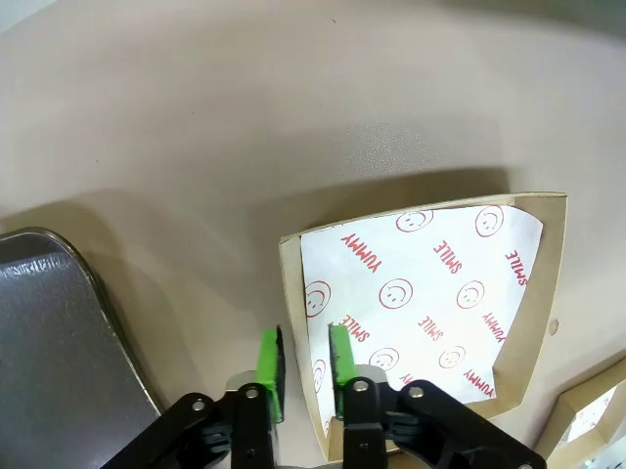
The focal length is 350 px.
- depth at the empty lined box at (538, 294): 0.164 meters
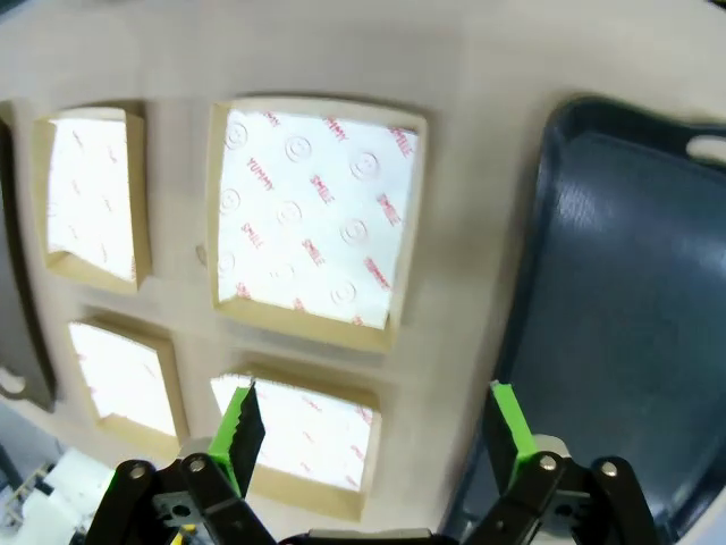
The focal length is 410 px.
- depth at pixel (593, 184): 0.221 meters
